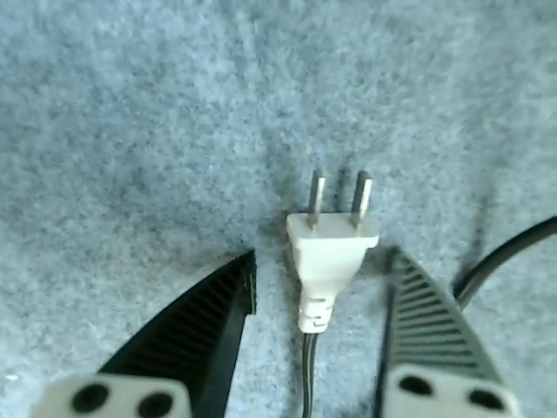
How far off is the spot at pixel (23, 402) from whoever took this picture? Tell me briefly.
That's 149 mm.
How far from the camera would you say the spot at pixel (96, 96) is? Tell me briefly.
Estimated at 99 mm.
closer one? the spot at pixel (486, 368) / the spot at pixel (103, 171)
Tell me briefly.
The spot at pixel (486, 368) is nearer.
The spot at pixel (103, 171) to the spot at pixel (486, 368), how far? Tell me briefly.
About 102 mm.
